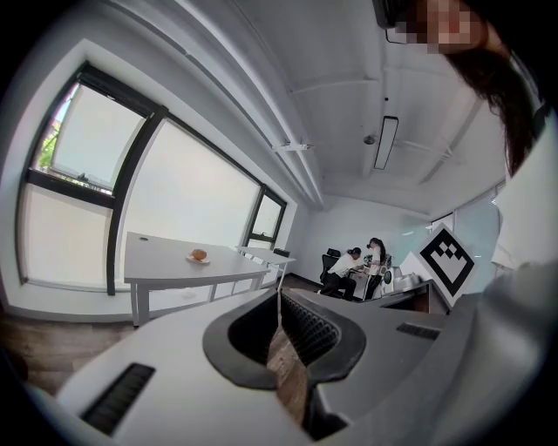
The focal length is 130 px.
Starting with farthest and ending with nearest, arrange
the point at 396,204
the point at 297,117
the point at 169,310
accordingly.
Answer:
1. the point at 396,204
2. the point at 297,117
3. the point at 169,310

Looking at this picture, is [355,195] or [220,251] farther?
[355,195]

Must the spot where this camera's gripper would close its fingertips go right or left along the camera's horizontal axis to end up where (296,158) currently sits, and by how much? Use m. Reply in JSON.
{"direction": "right", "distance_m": 0.219}

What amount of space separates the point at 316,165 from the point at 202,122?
2779 millimetres

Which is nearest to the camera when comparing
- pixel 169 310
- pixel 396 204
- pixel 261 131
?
pixel 169 310

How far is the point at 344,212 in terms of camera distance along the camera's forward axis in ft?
10.52

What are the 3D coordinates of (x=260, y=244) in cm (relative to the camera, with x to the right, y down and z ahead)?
(-36.0, 40.8, 251.6)

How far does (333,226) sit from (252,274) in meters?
2.92

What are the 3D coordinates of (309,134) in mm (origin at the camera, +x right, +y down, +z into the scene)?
(685, -1960, 2536)

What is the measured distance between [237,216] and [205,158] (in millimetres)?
914

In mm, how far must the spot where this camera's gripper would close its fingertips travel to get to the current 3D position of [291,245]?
2921

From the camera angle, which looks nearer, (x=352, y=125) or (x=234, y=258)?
(x=234, y=258)

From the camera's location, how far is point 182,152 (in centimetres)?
103.9

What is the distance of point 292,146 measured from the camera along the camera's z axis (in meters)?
1.27

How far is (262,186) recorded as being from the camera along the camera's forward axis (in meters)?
2.11

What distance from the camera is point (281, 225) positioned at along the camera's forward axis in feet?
9.27

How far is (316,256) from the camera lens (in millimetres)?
3292

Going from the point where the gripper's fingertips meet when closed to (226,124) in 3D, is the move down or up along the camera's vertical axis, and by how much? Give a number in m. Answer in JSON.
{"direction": "up", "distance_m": 0.987}

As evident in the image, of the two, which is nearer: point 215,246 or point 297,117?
point 215,246

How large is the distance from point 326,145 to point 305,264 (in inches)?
118.30

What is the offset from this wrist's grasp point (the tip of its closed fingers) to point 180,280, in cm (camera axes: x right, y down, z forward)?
(-40.4, 18.0, 32.7)

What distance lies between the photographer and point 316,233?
134.28 inches

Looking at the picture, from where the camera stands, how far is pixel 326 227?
131.00 inches

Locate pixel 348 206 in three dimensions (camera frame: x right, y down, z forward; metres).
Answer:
(1.818, -0.434, 3.199)

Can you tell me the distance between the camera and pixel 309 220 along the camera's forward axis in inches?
140.22

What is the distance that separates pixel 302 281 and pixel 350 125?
368.8 cm

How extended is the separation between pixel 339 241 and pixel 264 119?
302.3 centimetres
